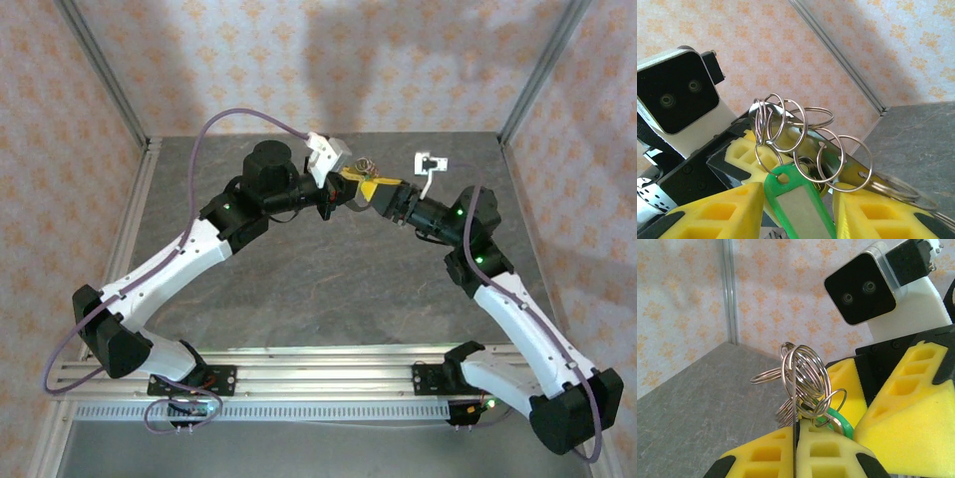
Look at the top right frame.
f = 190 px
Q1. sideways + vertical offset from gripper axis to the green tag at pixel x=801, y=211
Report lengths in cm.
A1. Just 0.1 centimetres right and 0.1 centimetres down.

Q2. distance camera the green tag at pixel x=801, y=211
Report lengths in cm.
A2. Close to 8.4 centimetres.

